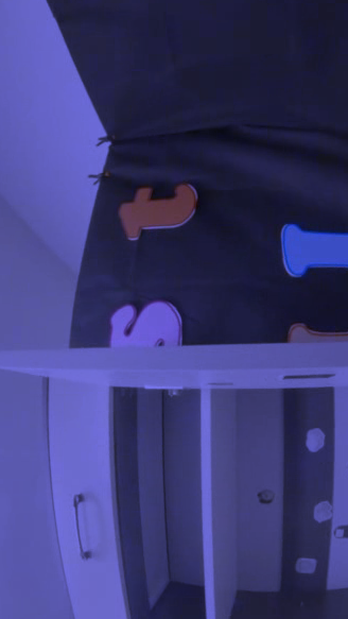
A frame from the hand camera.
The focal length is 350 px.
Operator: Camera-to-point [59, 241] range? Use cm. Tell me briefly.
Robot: 193.5 centimeters, roughly.
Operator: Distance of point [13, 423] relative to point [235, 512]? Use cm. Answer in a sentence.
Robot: It's about 153.5 centimeters.
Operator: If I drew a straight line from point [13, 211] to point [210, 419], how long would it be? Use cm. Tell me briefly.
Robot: Looks like 186.8 centimeters.
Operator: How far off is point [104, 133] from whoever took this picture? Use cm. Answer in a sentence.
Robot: The camera is 112.9 centimeters from point [104, 133].
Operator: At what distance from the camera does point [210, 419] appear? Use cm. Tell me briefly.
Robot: 40.7 centimeters.
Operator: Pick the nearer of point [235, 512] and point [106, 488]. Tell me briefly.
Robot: Looks like point [106, 488].
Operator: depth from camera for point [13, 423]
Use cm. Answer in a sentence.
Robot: I'd estimate 159.3 centimeters.
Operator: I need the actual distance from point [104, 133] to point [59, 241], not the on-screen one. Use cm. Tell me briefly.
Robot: Looks like 96.2 centimeters.
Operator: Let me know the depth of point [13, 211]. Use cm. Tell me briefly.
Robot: Looks like 171.8 centimeters.
